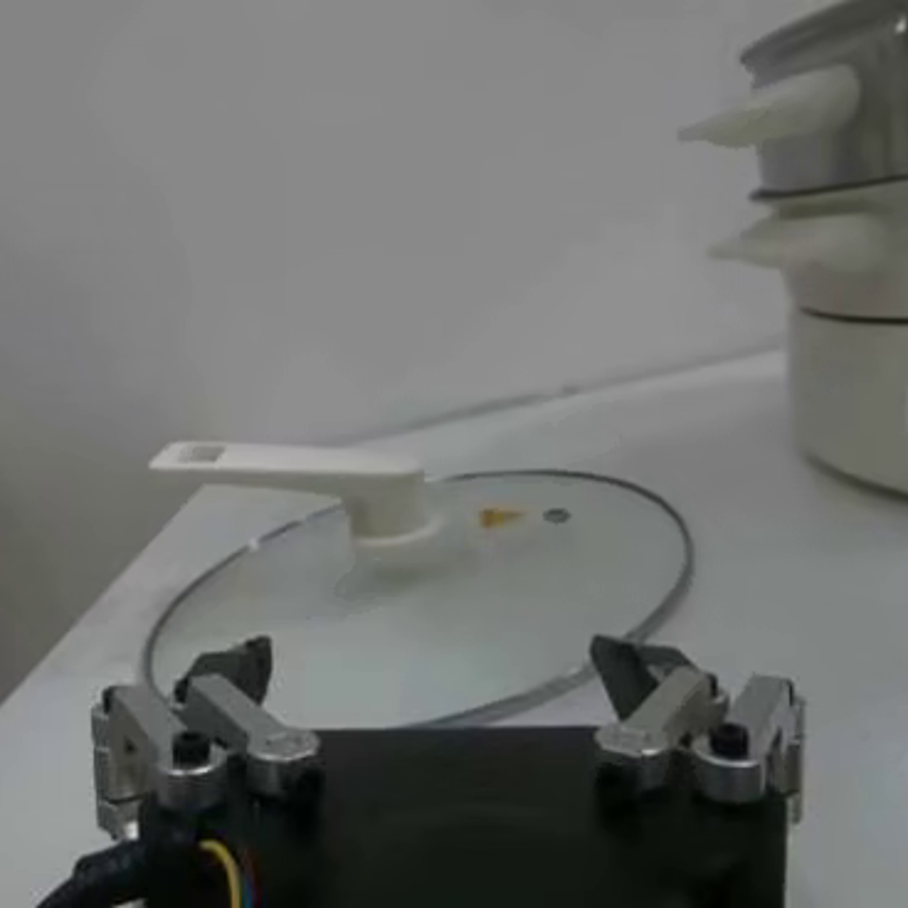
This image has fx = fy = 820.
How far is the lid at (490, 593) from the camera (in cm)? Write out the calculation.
Real span ≈ 27.5 cm
Endpoints: (152, 678), (688, 544)
Apparent span = √((688 - 152)² + (678 - 544)²) = 552 px
Depth = focal length · real span / apparent span = 820 · 27.5 / 552 = 40.9 cm
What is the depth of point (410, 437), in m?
0.74
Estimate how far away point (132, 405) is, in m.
0.78
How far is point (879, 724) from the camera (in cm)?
25.6
